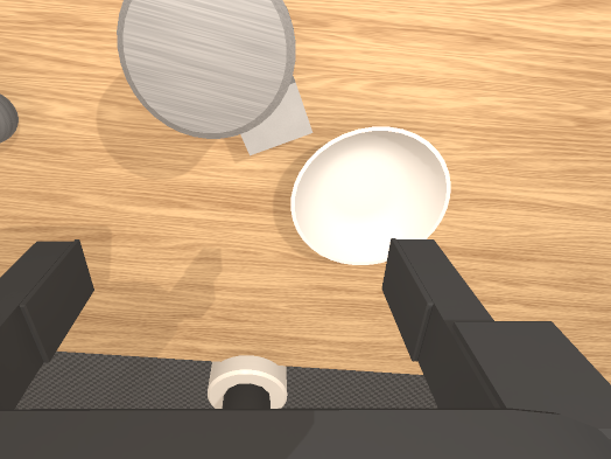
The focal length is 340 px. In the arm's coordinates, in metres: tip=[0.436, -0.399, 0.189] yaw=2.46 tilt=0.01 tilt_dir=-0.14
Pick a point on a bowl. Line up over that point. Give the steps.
Bowl: pixel (370, 194)
Going straight down, the gripper lands at: (254, 128)
Gap right in the picture: about 0.095 m
Gap up in the picture: about -0.063 m
Picture right, in the arm's axes = (cos(yaw), sin(yaw)) = (cos(2.46), sin(2.46)) = (-0.777, 0.630)
Picture up, in the arm's axes = (-sin(yaw), cos(yaw)) = (-0.630, -0.777)
Move = gap right * picture right + gap up * picture up = 0.095 * (-0.777, 0.630) + (-0.063) * (-0.630, -0.777) = (-0.034, 0.109) m
Target = tip + move = (0.436, -0.399) + (-0.034, 0.109) = (0.402, -0.290) m
Distance to move = sqrt((-0.034)^2 + 0.109^2) = 0.114 m
Lined up to begin with (within 0.02 m)? 0.114 >= 0.02, so no
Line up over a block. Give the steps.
Block: pixel (280, 124)
Going straight down, the gripper lands at: (254, 128)
Gap right in the picture: about 0.018 m
Gap up in the picture: about 0.003 m
Picture right, in the arm's axes = (cos(yaw), sin(yaw)) = (cos(2.46), sin(2.46)) = (-0.777, 0.630)
Picture up, in the arm's axes = (-sin(yaw), cos(yaw)) = (-0.630, -0.777)
Move = gap right * picture right + gap up * picture up = 0.018 * (-0.777, 0.630) + 0.003 * (-0.630, -0.777) = (-0.016, 0.009) m
Target = tip + move = (0.436, -0.399) + (-0.016, 0.009) = (0.420, -0.390) m
Distance to move = sqrt((-0.016)^2 + 0.009^2) = 0.018 m
Lined up to begin with (within 0.02 m)? 0.018 < 0.02, so yes
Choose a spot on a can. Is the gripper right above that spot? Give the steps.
Can: pixel (205, 42)
Going straight down, the gripper lands at: (254, 128)
Gap right in the picture: about -0.016 m
Gap up in the picture: about 0.062 m
Picture right, in the arm's axes = (cos(yaw), sin(yaw)) = (cos(2.46), sin(2.46)) = (-0.777, 0.630)
Picture up, in the arm's axes = (-sin(yaw), cos(yaw)) = (-0.630, -0.777)
Move = gap right * picture right + gap up * picture up = -0.016 * (-0.777, 0.630) + 0.062 * (-0.630, -0.777) = (-0.027, -0.058) m
Target = tip + move = (0.436, -0.399) + (-0.027, -0.058) = (0.409, -0.457) m
Distance to move = sqrt((-0.027)^2 + (-0.058)^2) = 0.064 m
Lined up (within 0.02 m)? 0.064 >= 0.02, so no
